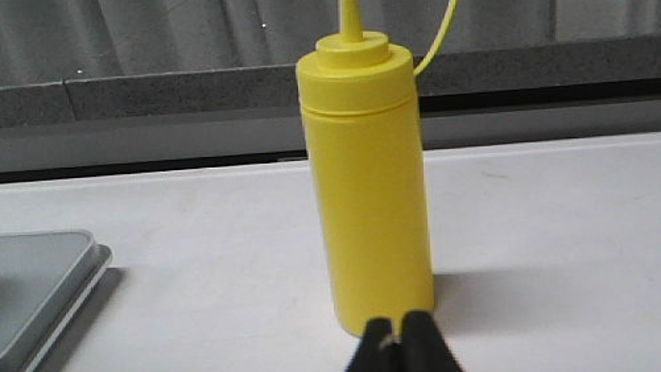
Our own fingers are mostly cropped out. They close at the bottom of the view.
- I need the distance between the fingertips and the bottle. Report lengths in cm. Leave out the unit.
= 22.2
